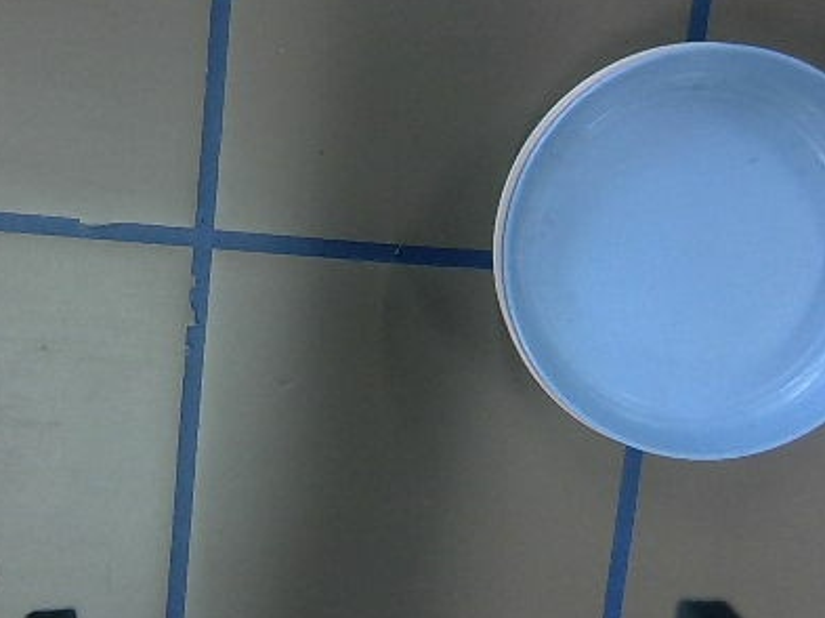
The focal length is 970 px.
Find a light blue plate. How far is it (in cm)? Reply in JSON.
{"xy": [706, 230], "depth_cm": 50.8}
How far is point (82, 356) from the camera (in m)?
0.513
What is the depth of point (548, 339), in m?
0.507
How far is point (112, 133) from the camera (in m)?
0.497
